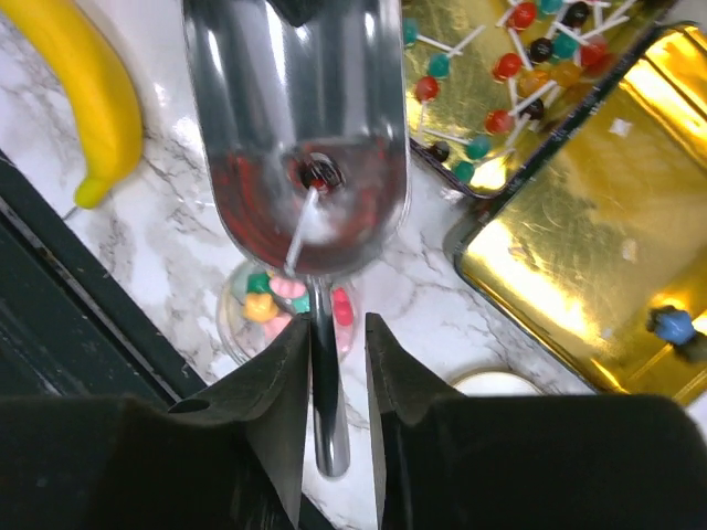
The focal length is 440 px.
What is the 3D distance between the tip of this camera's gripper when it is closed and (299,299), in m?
0.141

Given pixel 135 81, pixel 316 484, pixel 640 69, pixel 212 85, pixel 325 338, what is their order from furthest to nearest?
pixel 316 484 > pixel 135 81 > pixel 640 69 > pixel 325 338 > pixel 212 85

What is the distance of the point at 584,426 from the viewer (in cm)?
3.2

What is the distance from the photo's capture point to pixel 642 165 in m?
0.275

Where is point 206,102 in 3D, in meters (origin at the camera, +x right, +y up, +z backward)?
(-0.040, 0.043, -0.113)

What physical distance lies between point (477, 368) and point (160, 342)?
0.236m

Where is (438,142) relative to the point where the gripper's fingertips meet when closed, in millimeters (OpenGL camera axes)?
(56, 96, -118)

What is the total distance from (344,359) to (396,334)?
206mm

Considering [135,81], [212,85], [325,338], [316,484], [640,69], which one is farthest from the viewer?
[316,484]

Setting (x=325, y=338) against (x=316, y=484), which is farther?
(x=316, y=484)

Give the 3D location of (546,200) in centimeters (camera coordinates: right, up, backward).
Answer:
(12.5, 4.4, -28.3)

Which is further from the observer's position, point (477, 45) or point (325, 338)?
point (477, 45)

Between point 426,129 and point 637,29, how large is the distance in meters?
0.126

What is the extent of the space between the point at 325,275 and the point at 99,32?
0.253m

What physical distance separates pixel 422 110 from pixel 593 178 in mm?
120

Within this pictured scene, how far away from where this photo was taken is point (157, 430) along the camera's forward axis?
44 mm

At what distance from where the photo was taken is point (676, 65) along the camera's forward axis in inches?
9.68

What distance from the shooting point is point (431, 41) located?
25.7cm

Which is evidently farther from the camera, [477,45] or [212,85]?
[477,45]

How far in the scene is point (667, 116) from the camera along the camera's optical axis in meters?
0.268

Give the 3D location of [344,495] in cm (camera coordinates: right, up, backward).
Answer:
(-1.0, -18.2, -34.5)

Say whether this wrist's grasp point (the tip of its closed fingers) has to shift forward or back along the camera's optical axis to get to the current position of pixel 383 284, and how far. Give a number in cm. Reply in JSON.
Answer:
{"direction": "forward", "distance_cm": 15.4}

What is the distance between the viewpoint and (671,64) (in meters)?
0.248

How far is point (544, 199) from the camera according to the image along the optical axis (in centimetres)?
28.3

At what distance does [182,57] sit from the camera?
276 millimetres

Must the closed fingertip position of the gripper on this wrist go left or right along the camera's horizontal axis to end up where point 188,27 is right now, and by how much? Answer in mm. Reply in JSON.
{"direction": "left", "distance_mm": 36}

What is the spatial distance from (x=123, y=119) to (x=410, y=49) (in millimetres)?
182
